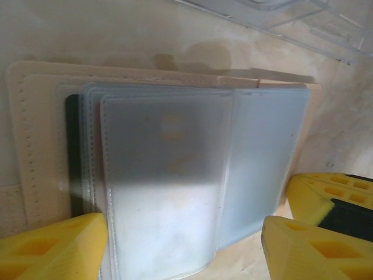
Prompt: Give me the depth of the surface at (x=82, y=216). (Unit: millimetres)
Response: ~85mm

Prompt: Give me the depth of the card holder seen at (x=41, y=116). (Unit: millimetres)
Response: ~77mm

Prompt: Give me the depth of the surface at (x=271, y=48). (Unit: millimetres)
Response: ~120mm

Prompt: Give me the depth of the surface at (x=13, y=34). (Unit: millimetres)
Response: ~67mm

